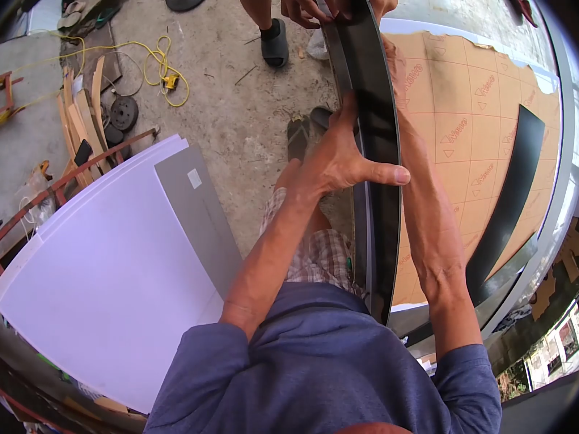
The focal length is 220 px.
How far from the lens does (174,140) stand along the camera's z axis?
1022 mm

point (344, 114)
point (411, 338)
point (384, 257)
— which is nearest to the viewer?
point (344, 114)

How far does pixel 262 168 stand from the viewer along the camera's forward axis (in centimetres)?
118.2

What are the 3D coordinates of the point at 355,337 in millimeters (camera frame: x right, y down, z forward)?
(105, 186, 298)

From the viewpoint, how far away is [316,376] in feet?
0.657

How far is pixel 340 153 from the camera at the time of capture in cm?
24.7

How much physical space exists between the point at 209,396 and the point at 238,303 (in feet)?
0.559

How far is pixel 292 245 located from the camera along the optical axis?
1.014 ft

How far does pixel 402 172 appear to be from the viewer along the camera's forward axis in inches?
8.42

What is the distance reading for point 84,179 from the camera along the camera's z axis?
76.5cm

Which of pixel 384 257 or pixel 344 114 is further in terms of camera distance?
pixel 384 257

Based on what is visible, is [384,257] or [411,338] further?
[411,338]

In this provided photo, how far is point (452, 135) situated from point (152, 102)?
1361mm

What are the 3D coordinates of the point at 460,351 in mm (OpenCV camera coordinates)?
(198, 149, 161)

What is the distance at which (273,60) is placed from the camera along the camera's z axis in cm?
83.8

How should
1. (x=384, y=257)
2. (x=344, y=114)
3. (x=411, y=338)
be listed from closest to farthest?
(x=344, y=114) → (x=384, y=257) → (x=411, y=338)

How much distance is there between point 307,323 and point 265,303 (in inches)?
3.07

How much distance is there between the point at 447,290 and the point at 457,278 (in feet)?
0.075

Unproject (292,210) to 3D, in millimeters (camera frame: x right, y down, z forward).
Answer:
(4, -8, 278)

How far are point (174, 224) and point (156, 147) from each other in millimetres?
391

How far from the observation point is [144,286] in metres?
0.788

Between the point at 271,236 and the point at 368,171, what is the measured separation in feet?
0.490
